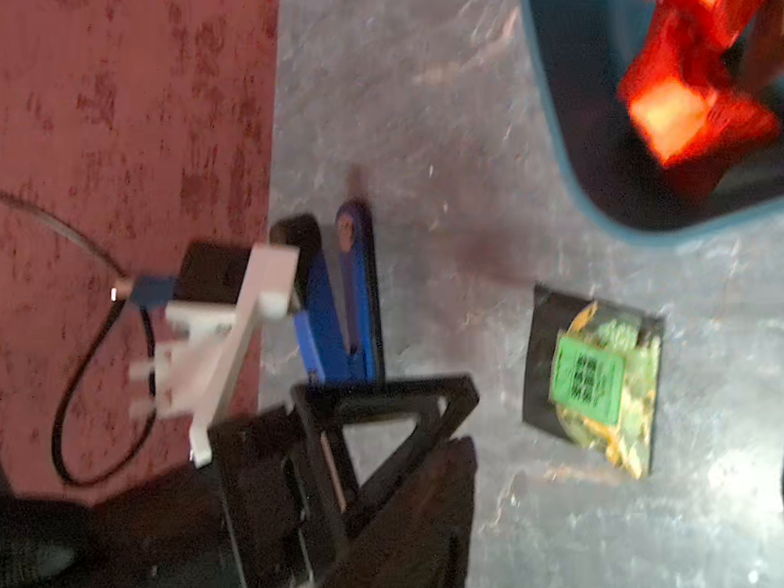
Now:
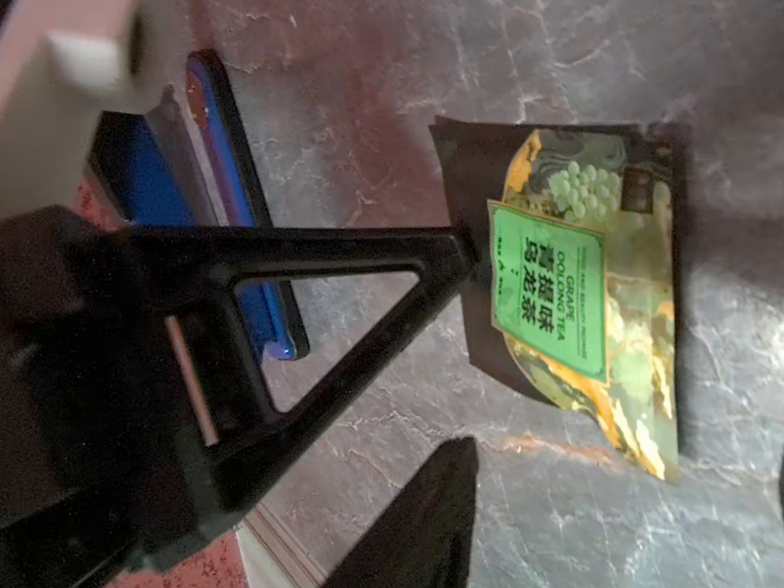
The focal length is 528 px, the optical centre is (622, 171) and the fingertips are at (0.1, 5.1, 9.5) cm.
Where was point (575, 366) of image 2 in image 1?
[600, 419]
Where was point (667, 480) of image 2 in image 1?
[641, 482]
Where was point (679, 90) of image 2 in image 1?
[668, 300]
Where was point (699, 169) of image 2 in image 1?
[672, 335]
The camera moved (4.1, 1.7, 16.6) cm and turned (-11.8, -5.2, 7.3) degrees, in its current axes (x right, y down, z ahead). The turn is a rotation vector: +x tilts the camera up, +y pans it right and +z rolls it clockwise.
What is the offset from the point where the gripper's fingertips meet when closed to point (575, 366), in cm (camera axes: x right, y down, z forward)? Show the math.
Same point in image 1: (600, 419)
Lens distortion: small
Corrected for the turn = (600, 419) rotated by (11.8, 5.2, -7.3) degrees = (671, 295)
Shift in x = 671 - 575 = 96 px
Pixels from centre = 671 - 622 = 49 px
Depth = (focal length * move right - pixels from centre * move ahead) / shift = (528 * 4.1 - 49 * 16.6) / 96 = (2164.8 - 813.4) / 96 = 1351.4 / 96 = 14.1 cm
Right of the camera: about -1.3 cm
Down from the camera: about 4.8 cm
Offset = (right, down, depth) - fingertips = (-1.3, 4.8, 14.1) - (0.1, 5.1, 9.5) = (-1.4, -0.3, 4.6) cm
Between the fingers? no
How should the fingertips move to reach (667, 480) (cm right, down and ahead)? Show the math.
Same point in image 1: (641, 482)
Lens distortion: small, but non-square pixels can throw off triangulation
Depth: about 13.6 cm
Right of the camera: about 1.2 cm
Down from the camera: about 7.4 cm
Offset = (right, down, depth) - fingertips = (1.2, 7.4, 13.6) - (0.1, 5.1, 9.5) = (1.1, 2.3, 4.1) cm
Between the fingers? no
